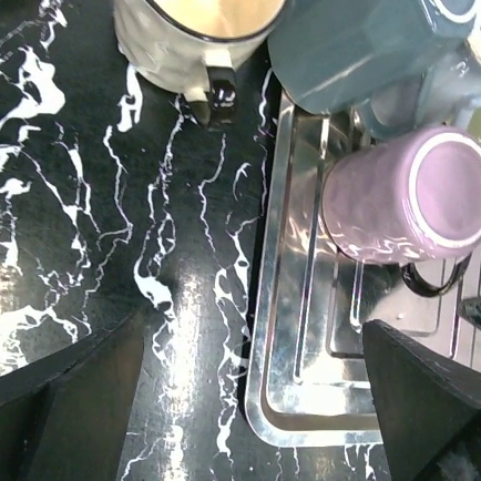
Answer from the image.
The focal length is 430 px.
**Question:** Looking at this image, if the gripper moves 30cm forward, will the fingertips travel beyond the white mug located at x=186, y=44?
**Answer:** Yep.

**Question:** Does a leftward translation of the gripper move it toward the white mug located at x=186, y=44?
**Answer:** Yep.

